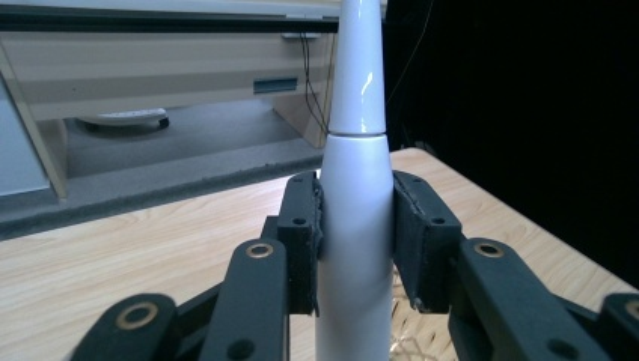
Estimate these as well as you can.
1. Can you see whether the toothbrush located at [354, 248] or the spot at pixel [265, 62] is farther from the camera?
the spot at pixel [265, 62]
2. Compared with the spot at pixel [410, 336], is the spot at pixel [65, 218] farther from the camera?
yep
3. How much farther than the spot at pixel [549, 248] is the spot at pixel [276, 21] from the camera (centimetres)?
around 53.7 cm
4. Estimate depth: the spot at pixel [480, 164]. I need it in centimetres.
around 113.6 cm
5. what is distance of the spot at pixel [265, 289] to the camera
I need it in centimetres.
around 5.9 cm
